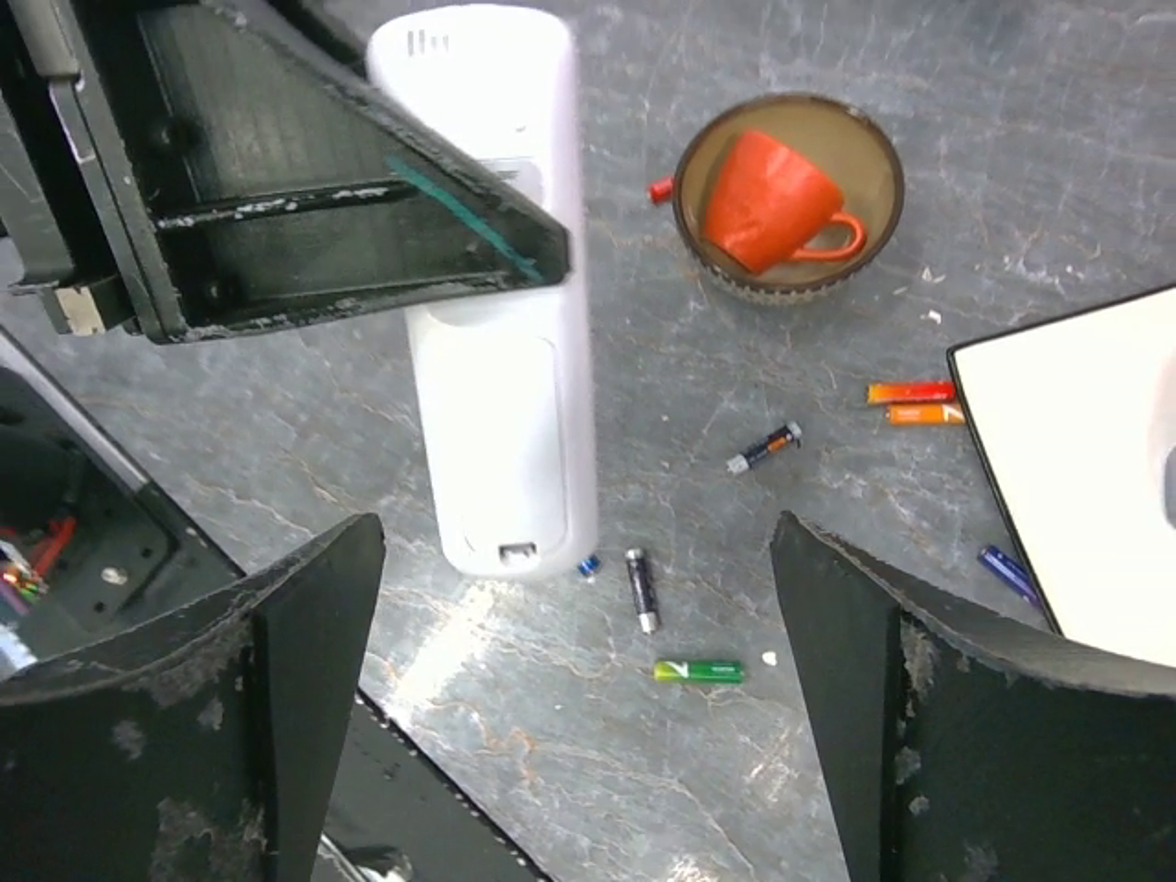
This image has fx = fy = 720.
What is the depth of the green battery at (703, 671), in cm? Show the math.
True size: about 4.3 cm
Edges: (655, 671), (743, 671)
Size in pixels = 743 - 655 = 88 px
Depth = focal length * true size / size in pixels = 720 * 4.3 / 88 = 35.2 cm
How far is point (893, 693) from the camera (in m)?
0.094
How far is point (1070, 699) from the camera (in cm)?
6.0
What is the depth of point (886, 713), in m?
0.096
